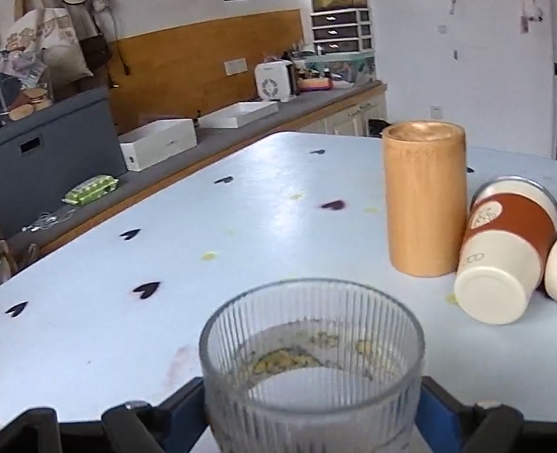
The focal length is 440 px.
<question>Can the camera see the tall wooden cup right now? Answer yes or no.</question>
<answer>yes</answer>
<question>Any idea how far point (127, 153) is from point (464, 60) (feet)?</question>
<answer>My estimate is 6.1 ft.</answer>
